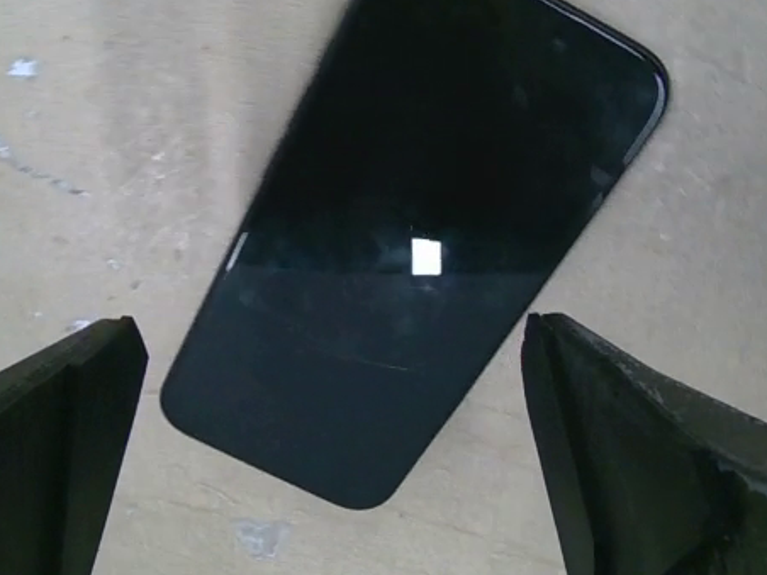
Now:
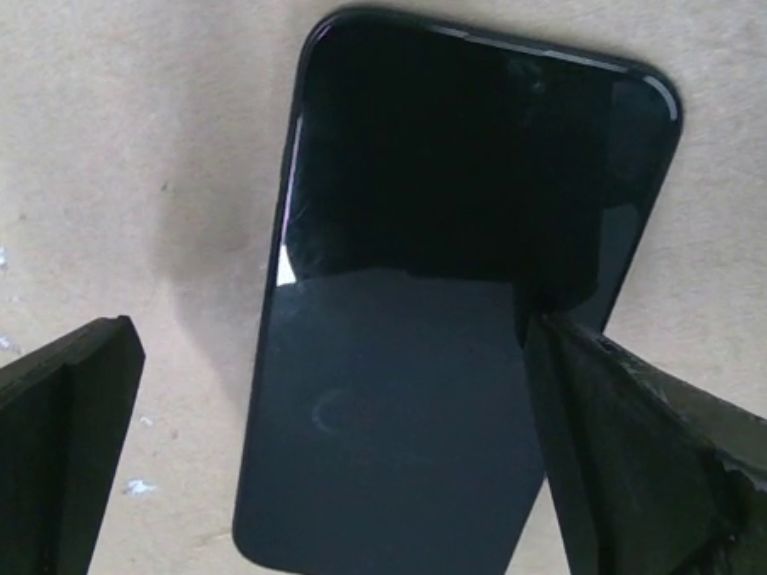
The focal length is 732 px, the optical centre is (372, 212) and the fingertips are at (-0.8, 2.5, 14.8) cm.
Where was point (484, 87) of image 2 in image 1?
[516, 34]
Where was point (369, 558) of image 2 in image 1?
[277, 447]
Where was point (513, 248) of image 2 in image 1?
[493, 186]
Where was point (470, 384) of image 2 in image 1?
[420, 302]
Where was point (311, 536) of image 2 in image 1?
[231, 413]
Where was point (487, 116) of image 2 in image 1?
[511, 60]
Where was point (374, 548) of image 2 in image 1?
[286, 438]
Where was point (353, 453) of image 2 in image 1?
[296, 342]
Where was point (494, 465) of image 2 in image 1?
[417, 381]
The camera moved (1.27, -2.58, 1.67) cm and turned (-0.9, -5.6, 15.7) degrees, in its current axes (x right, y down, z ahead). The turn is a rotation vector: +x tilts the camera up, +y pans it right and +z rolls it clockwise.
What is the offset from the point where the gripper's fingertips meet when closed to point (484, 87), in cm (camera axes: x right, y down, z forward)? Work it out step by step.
In image 1: (516, 34)
Lens distortion: small
Without the rotation = (516, 34) rotated by (0.9, 5.6, -15.7) degrees = (535, -25)
Parallax in y = -25 − 87 = -112 px
Pixels from centre = -25 − 212 = -237 px
Depth = (focal length × move down − pixels from centre × move ahead) ÷ parallax = (732 × (-2.58) − (-237) × 1.67) ÷ (-112) = (-1888.56 − (-395.79)) ÷ (-112) = -1492.77 ÷ (-112) = 13.3 cm
Right of the camera = (x − centre x) × depth ÷ focal length = (484 − 372) × 13.3 ÷ 732 = 2.0 cm
Down from the camera = (y − centre y) × depth ÷ focal length = (87 − 212) × 13.3 ÷ 732 = -2.3 cm
Offset = (right, down, depth) − fingertips = (2.0, -2.3, 13.3) − (-0.8, 2.5, 14.8) = (2.8, -4.8, -1.5) cm
Between the fingers? no
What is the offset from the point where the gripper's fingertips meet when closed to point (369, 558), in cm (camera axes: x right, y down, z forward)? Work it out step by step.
In image 1: (277, 447)
Lens distortion: small
Without the rotation = (277, 447) rotated by (0.9, 5.6, -15.7) degrees = (413, 441)
Parallax in y = 441 − 558 = -117 px
Pixels from centre = 441 − 212 = 229 px
Depth = (focal length × move down − pixels from centre × move ahead) ÷ parallax = (732 × (-2.58) − 229 × 1.67) ÷ (-117) = (-1888.56 − 382.43) ÷ (-117) = -2270.99 ÷ (-117) = 19.4 cm
Right of the camera = (x − centre x) × depth ÷ focal length = (369 − 372) × 19.4 ÷ 732 = -0.1 cm
Down from the camera = (y − centre y) × depth ÷ focal length = (558 − 212) × 19.4 ÷ 732 = 9.2 cm
Offset = (right, down, depth) − fingertips = (-0.1, 9.2, 19.4) − (-0.8, 2.5, 14.8) = (0.7, 6.7, 4.6) cm
Between the fingers? no
